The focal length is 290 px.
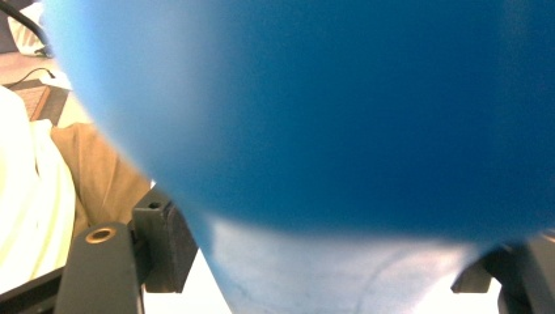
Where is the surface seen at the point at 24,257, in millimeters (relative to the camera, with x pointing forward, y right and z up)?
(235, -210, -84)

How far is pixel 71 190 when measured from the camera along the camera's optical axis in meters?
0.301

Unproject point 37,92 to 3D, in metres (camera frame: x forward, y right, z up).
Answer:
(1.322, -1.123, 0.301)

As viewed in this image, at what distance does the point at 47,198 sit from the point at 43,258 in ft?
0.187

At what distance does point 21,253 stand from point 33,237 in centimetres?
1.4

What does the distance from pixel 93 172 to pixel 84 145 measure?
0.038m

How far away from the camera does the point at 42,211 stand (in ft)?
0.857

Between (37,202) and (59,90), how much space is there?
1.387 m

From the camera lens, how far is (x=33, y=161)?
0.916 feet

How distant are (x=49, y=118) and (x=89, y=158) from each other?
114.7cm

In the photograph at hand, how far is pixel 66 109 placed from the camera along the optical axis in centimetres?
124.0

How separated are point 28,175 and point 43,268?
8.8 cm

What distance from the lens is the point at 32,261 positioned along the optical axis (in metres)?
0.237

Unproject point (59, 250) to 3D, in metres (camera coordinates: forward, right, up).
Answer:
(0.261, -0.201, -0.087)

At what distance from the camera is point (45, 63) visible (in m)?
1.496

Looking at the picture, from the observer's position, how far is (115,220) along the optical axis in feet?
1.150

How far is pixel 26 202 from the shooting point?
0.256 metres

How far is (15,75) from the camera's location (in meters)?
1.431
